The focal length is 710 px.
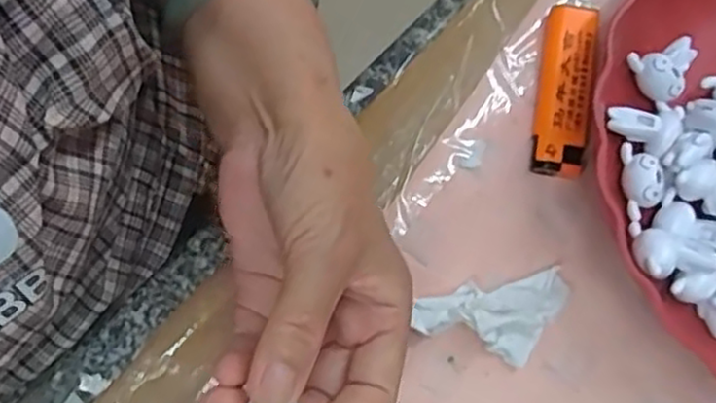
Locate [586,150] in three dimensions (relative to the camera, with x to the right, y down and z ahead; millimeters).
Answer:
(105, -23, 332)

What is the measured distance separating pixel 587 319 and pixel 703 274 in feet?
0.17

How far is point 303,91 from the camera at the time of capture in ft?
0.89

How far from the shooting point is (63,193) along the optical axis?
9.38 inches

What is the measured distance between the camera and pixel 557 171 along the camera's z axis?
331mm

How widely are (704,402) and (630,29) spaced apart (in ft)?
0.56

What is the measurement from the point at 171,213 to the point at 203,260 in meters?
0.05

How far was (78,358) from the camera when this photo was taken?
12.51 inches

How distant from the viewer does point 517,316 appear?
306 millimetres

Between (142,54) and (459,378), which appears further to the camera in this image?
(459,378)

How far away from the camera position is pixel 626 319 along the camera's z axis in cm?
32.9

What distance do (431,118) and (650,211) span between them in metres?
0.11

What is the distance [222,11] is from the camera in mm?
283

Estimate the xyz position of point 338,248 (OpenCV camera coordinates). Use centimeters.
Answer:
(-0.7, 1.6, 24.3)

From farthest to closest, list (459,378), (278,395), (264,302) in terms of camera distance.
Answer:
(459,378), (264,302), (278,395)

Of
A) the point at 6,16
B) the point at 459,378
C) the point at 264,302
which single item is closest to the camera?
the point at 6,16

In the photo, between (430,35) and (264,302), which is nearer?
(264,302)

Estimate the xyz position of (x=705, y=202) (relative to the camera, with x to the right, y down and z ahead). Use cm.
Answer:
(15.3, 0.1, 31.7)

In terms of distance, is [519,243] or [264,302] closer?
[264,302]

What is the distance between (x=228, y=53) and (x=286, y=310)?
10.9cm

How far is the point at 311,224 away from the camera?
24.4 cm

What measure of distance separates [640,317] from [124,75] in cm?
24.8

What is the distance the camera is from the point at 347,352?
28.2 centimetres
